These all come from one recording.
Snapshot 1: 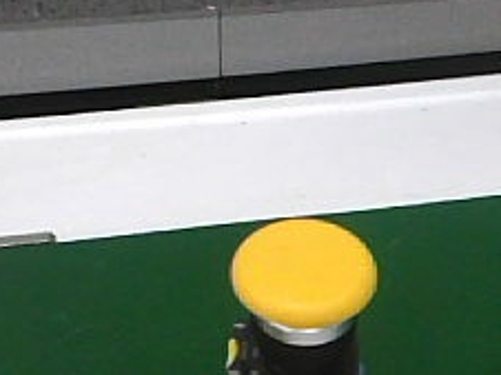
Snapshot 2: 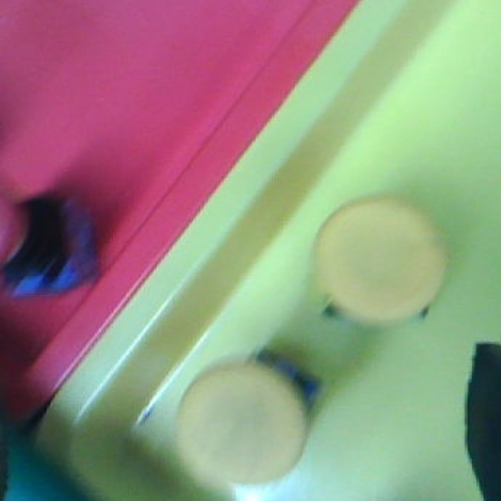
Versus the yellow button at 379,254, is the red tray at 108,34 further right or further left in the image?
left
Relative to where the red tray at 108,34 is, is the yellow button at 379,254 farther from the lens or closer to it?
closer
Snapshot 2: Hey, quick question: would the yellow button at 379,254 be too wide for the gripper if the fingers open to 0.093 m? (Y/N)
N
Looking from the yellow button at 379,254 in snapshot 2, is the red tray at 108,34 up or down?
up
